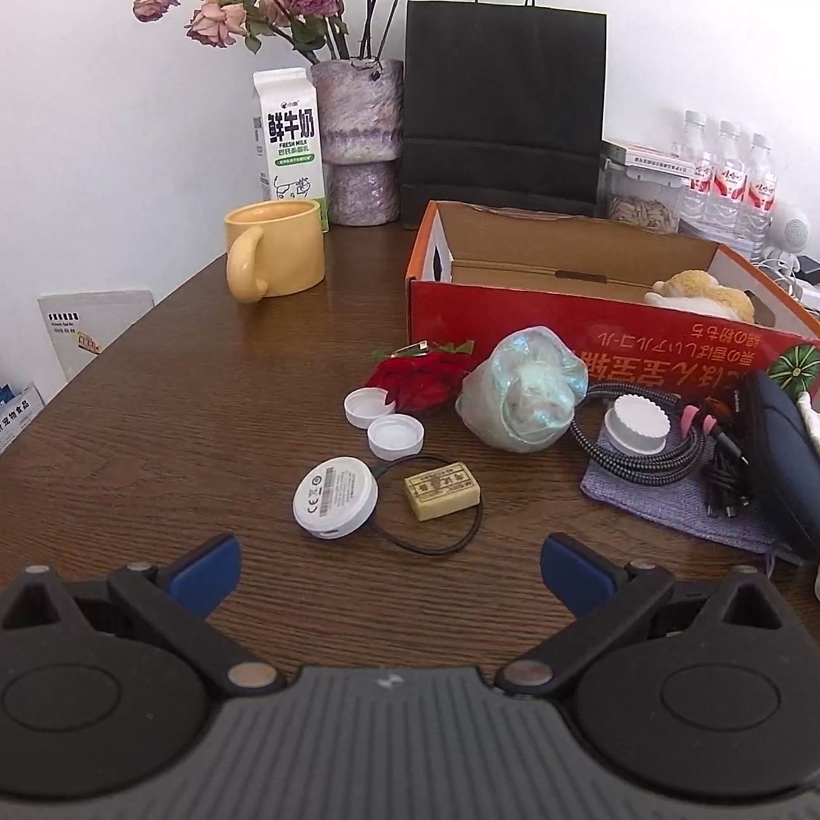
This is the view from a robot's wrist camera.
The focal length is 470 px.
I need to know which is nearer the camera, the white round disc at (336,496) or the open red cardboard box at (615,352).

The white round disc.

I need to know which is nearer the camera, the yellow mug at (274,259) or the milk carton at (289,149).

The yellow mug.

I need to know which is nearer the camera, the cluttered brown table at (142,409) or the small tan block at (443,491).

The small tan block.

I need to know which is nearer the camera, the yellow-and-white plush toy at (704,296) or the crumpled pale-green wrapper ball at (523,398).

The crumpled pale-green wrapper ball.

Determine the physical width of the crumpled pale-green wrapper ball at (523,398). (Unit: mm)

66 millimeters.

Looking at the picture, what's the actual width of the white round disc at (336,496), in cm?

4.1 centimeters.

